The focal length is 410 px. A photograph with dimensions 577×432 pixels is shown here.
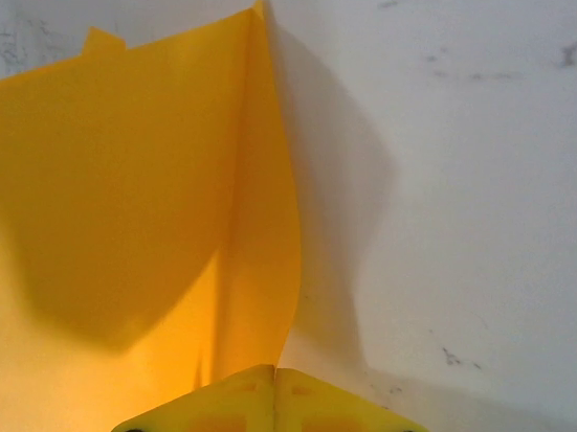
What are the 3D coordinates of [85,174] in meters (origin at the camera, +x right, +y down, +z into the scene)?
(-0.037, -0.008, 0.073)

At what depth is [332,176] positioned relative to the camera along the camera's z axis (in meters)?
0.09

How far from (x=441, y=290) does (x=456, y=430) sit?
0.03m

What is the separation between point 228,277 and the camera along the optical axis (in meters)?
0.10

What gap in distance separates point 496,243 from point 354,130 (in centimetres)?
3.3

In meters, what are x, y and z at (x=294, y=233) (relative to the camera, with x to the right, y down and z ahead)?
(0.001, 0.004, 0.092)

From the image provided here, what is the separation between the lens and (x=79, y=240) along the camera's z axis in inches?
2.97

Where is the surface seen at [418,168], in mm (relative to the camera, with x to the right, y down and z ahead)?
(23, -8, 75)

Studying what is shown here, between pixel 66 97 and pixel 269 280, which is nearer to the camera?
pixel 66 97

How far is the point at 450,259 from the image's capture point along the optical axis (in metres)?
0.07

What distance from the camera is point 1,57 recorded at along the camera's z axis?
0.657 ft

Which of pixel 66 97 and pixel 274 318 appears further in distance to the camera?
pixel 274 318

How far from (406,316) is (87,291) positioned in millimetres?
62

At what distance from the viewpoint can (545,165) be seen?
0.06 m

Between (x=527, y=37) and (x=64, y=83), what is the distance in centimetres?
7.3

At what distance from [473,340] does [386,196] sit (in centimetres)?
3.0

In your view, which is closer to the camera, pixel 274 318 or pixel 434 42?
pixel 434 42

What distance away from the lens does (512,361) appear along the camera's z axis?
0.223ft

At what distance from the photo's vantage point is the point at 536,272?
6.5 cm

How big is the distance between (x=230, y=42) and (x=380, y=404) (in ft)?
0.27

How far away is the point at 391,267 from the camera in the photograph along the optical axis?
80 millimetres
